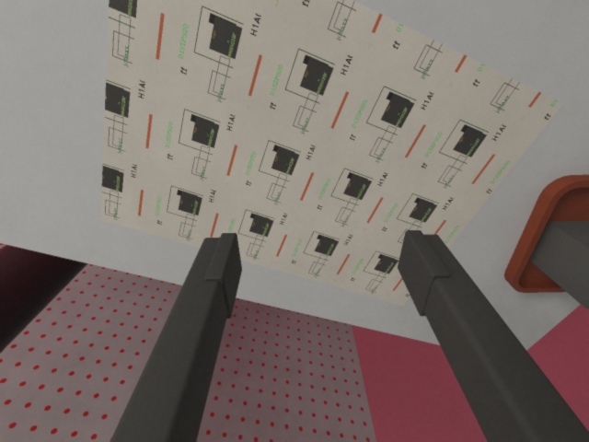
Q1. What is the depth value of the tray located at (548, 207) in millimetres? Tell me briefly.
A1. Looks like 226 mm.

Q2. What is the depth value of the surface at (455, 62) in millimetres? Tell me briefly.
A2. Looks like 185 mm.

Q3. What is the depth value of the surface at (391, 310) in millimetres? Tell me briefly.
A3. Looks like 300 mm.

Q4. What is the depth value of the surface at (12, 111) in millimetres? Tell me briefly.
A4. Looks like 199 mm.

Q5. What is the depth value of the surface at (516, 274) in millimetres? Tell me briefly.
A5. Looks like 261 mm.

Q6. What is the depth value of the surface at (586, 317) in millimetres? Tell me briefly.
A6. Looks like 1675 mm.

